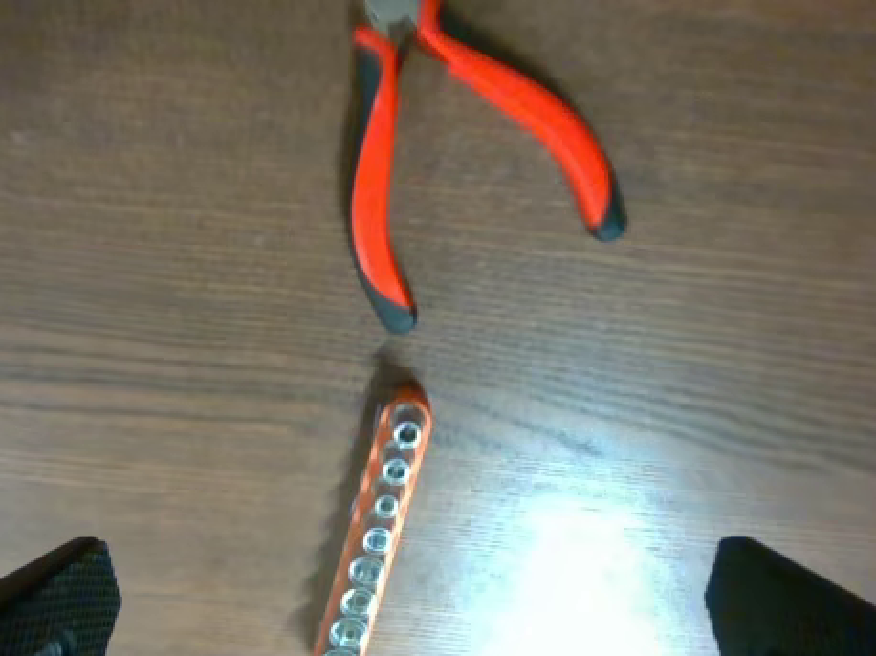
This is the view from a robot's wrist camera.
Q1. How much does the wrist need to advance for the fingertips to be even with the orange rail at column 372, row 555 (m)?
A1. 0.084

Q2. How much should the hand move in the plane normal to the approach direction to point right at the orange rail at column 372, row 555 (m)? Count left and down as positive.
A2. (0.011, 0.077)

